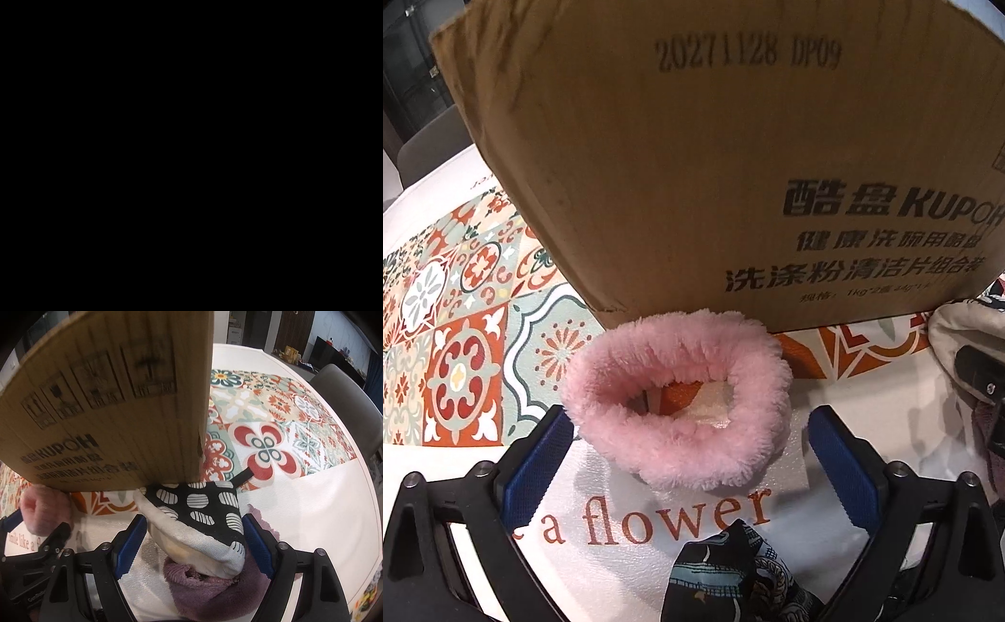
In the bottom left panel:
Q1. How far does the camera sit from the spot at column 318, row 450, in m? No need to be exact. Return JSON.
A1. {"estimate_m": 0.18}

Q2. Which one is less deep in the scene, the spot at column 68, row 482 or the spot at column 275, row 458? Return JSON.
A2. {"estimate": "spot at column 68, row 482"}

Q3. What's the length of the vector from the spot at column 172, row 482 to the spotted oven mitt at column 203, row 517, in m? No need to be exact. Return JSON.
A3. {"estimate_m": 0.05}

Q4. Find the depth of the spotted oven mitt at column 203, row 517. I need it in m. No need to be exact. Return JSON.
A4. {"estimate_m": 0.09}

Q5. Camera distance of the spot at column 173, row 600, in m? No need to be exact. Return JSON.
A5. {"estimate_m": 0.10}

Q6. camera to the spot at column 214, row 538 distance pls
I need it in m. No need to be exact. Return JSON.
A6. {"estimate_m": 0.07}

